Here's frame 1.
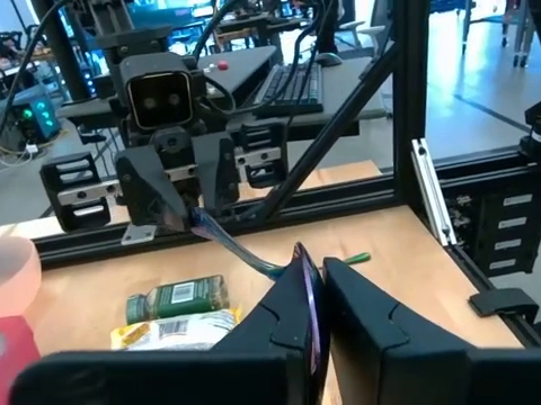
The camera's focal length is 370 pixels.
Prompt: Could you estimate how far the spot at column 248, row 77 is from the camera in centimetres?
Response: Roughly 92.3 centimeters.

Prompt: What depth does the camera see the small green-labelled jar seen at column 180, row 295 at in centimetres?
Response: The depth is 40.0 centimeters.

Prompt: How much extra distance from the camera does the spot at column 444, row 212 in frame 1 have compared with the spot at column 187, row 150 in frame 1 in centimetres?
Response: Roughly 19.2 centimeters.

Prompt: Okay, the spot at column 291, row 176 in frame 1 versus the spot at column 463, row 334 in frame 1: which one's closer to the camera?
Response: The spot at column 463, row 334 in frame 1 is in front.

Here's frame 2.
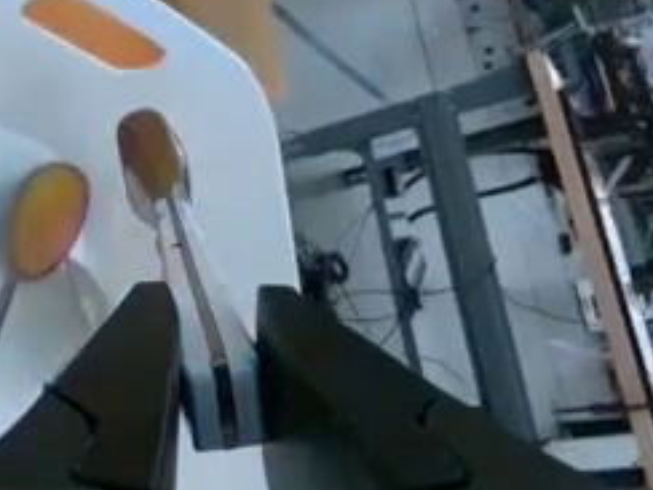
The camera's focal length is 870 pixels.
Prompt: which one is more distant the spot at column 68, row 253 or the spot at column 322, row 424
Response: The spot at column 68, row 253 is the farther one.

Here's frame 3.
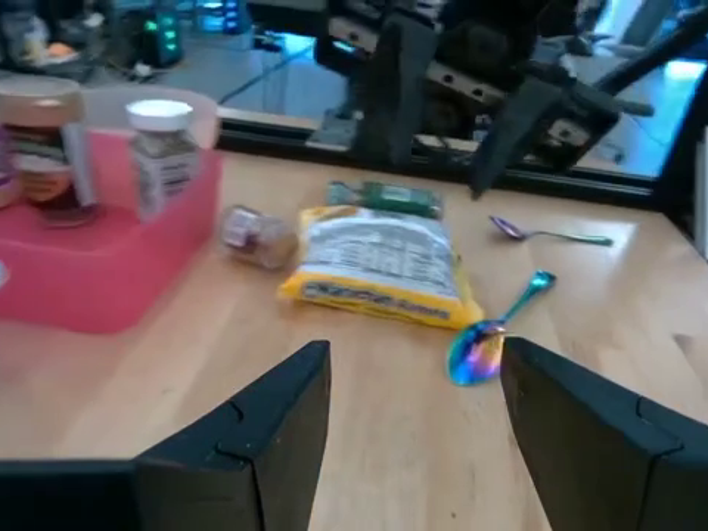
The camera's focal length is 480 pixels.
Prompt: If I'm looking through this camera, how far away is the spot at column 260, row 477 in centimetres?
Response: Roughly 6.0 centimeters.

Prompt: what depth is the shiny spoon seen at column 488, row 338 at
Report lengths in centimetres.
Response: I'd estimate 31.6 centimeters.

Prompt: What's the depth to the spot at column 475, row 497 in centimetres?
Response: It's about 23.4 centimeters away.

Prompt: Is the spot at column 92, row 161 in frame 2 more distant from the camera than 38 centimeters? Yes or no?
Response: No

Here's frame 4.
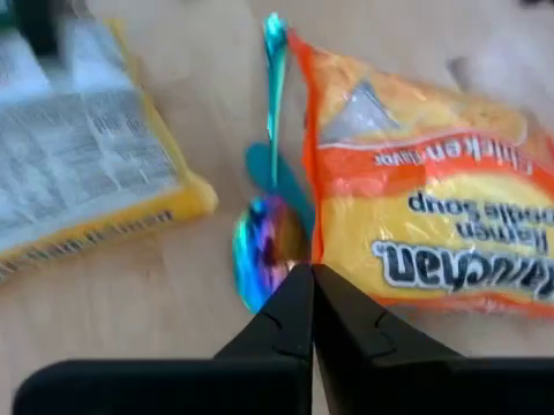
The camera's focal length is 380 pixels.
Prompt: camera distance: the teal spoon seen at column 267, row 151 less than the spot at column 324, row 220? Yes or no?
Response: No

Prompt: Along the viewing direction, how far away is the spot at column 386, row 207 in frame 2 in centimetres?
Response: It's about 292.5 centimeters away.

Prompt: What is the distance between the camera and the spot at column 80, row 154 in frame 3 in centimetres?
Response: 39.6 centimeters.

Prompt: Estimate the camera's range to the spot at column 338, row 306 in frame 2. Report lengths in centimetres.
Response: Its depth is about 289.5 centimeters.

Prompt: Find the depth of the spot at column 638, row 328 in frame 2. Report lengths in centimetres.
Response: Around 240.4 centimeters.

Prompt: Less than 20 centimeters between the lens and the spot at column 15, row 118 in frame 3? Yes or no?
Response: No

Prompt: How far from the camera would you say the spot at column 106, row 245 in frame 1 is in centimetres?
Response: The camera is 56.4 centimeters from the spot at column 106, row 245 in frame 1.

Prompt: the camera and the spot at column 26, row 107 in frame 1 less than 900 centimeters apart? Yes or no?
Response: Yes

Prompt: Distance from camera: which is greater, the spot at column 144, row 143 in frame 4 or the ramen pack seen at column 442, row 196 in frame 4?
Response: The spot at column 144, row 143 in frame 4, it's more distant.

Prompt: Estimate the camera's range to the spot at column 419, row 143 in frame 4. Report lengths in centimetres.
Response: Approximately 14.1 centimeters.

